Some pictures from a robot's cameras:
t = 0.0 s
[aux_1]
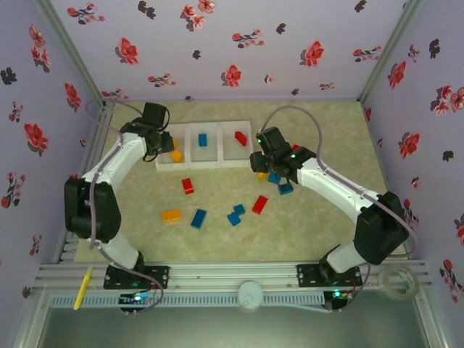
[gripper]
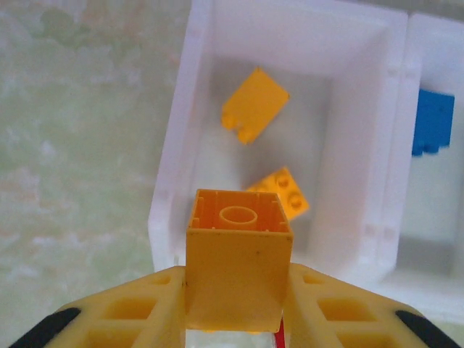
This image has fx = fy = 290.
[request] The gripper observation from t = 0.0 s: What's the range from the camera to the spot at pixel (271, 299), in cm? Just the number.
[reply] 8.7
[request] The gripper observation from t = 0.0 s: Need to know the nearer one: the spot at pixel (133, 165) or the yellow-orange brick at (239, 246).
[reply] yellow-orange brick at (239, 246)
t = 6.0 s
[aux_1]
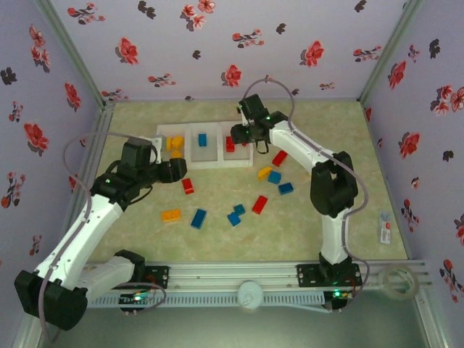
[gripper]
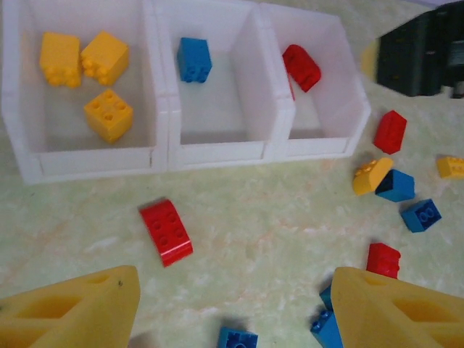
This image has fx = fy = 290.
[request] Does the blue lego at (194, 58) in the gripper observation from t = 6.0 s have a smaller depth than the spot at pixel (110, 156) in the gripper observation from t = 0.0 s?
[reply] no
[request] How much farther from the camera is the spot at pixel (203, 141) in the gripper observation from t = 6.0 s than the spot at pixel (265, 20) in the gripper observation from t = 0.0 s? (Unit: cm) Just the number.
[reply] 16.7
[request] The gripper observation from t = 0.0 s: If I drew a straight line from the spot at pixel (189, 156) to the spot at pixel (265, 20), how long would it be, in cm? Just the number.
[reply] 9.5
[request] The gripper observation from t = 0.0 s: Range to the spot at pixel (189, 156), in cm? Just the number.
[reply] 18.5
